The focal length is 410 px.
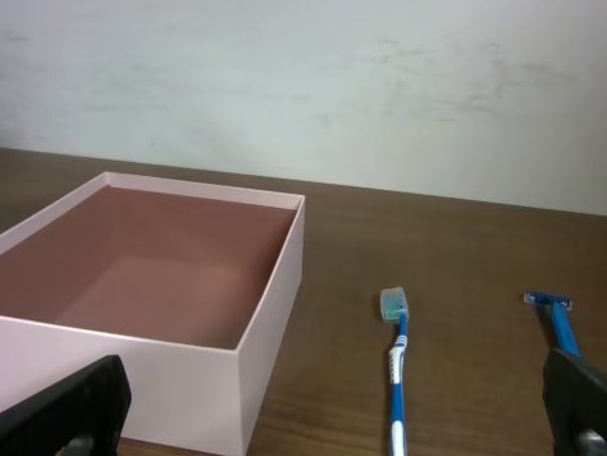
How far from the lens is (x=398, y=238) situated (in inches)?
19.41

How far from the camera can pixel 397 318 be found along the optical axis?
13.97 inches

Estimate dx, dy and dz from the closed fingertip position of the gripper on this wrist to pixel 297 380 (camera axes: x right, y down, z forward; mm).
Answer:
(-8, 79, 210)

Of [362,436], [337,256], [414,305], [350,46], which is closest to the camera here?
[362,436]

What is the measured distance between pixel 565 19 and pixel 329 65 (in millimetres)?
294

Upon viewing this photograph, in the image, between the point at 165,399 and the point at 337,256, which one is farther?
the point at 337,256

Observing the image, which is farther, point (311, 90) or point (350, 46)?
point (311, 90)

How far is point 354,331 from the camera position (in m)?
0.351

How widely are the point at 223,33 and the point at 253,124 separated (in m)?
0.127

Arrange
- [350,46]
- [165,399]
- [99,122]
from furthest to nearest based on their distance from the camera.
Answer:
[99,122] > [350,46] > [165,399]

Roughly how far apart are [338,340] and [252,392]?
109 millimetres

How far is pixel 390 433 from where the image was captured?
0.269 metres

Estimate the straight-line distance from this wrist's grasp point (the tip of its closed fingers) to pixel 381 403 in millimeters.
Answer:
220

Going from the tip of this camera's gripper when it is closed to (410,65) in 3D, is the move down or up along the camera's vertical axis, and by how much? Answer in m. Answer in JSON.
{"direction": "up", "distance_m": 0.249}

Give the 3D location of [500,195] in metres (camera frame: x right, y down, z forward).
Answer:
(0.294, -0.048, 0.597)

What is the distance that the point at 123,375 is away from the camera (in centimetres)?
9.9

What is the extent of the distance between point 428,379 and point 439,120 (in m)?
0.378

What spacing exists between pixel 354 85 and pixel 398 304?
0.329m

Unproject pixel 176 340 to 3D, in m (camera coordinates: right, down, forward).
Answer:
(-0.102, 0.091, 0.338)

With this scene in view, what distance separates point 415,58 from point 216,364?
18.61 inches

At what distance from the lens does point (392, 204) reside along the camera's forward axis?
1.887 feet

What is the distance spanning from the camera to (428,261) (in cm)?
45.3

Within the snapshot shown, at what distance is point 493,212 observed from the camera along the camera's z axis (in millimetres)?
570

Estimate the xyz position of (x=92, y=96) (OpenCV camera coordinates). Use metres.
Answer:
(-0.318, -0.199, 0.635)

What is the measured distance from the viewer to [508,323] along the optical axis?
1.203 feet

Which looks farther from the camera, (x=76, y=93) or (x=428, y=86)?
(x=76, y=93)

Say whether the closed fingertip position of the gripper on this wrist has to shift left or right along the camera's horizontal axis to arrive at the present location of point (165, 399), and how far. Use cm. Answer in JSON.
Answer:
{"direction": "left", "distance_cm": 8.0}
